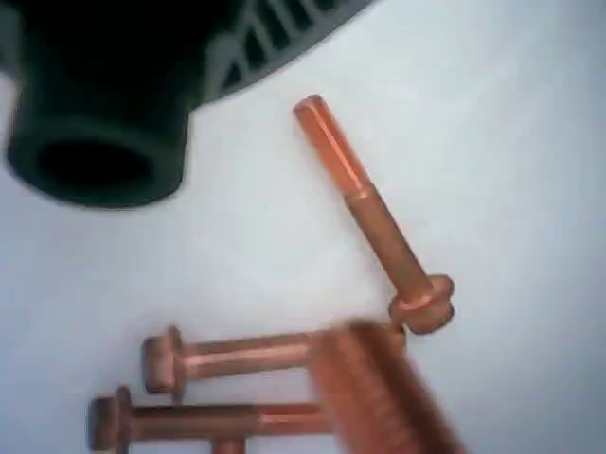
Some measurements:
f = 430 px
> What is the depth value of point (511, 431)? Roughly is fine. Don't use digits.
twenty centimetres
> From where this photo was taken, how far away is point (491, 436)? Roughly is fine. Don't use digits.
twenty centimetres
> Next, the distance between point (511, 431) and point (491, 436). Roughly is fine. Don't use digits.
one centimetre
